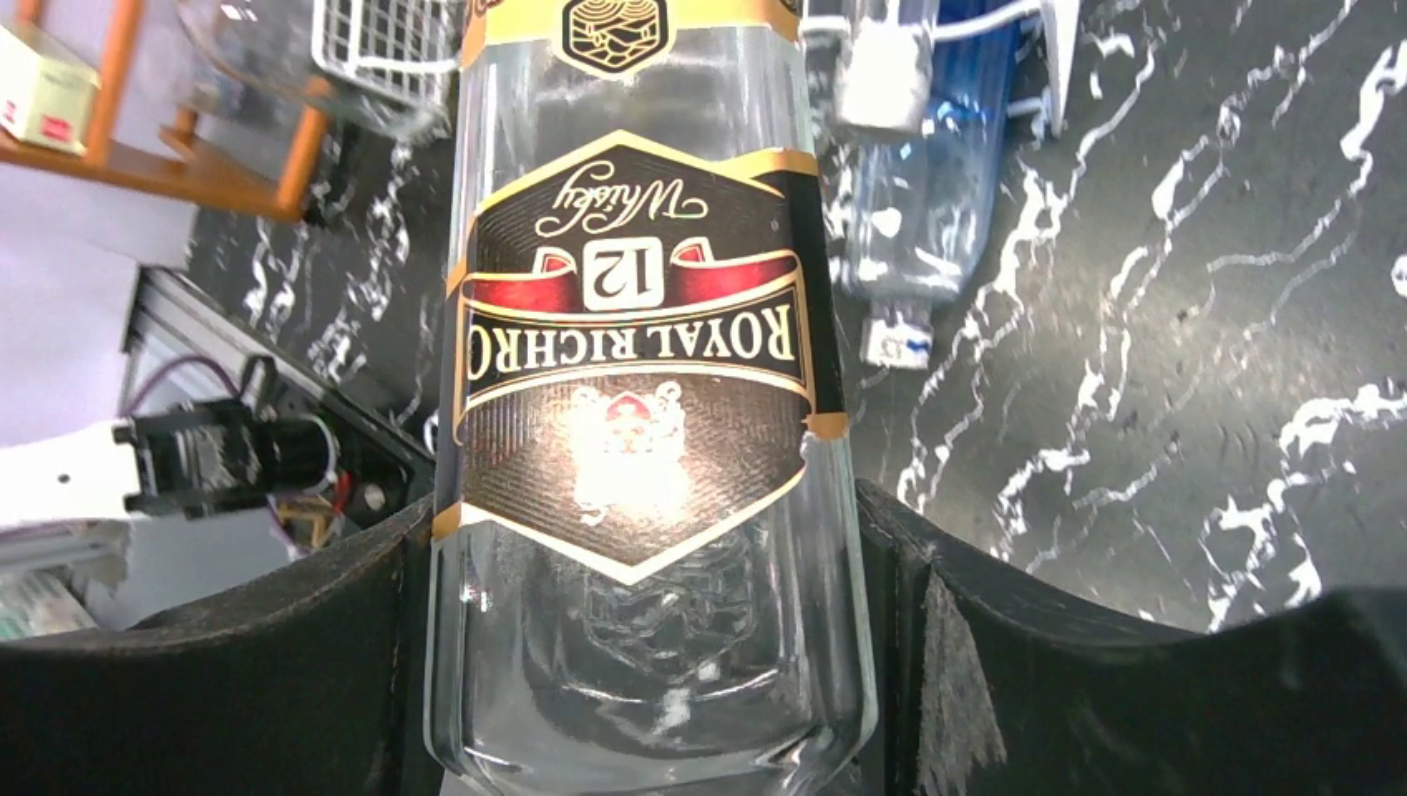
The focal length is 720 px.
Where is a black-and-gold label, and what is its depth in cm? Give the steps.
Pixel: (642, 368)
Edge pixels: (636, 581), (654, 144)
Size in the image = sqrt((654 - 636)^2 + (581 - 144)^2) = 437 px
Real size ≈ 6.8 cm
Depth = focal length * real size / size in the image = 720 * 6.8 / 437 = 11.2 cm
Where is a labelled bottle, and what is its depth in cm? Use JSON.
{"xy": [652, 667], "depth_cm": 9.4}
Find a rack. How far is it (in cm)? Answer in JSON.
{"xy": [203, 178], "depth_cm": 56.6}
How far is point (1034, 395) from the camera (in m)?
0.374
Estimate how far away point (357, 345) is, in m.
0.597
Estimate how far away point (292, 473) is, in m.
0.550
